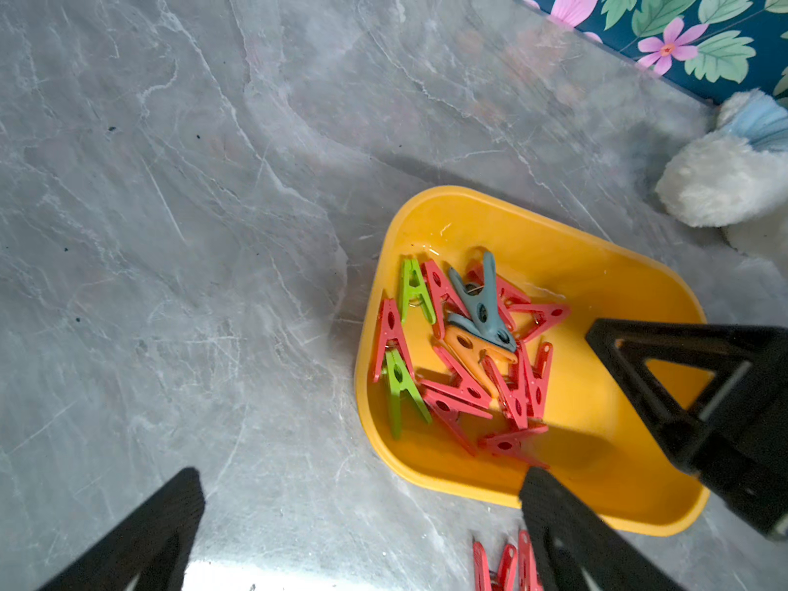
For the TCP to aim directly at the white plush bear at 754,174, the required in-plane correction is thirty-one centimetres right and five centimetres up.
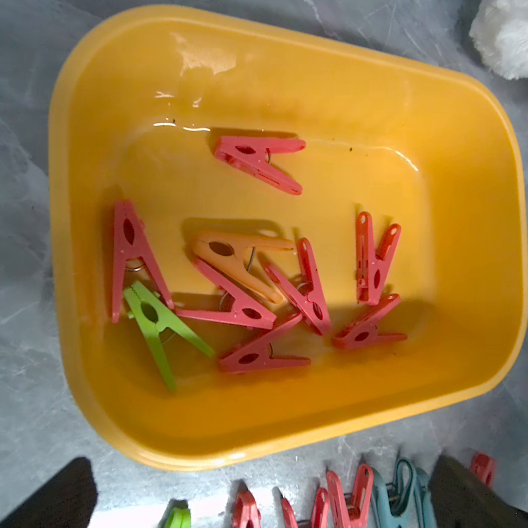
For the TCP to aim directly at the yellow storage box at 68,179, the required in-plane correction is seven centimetres left and six centimetres up.
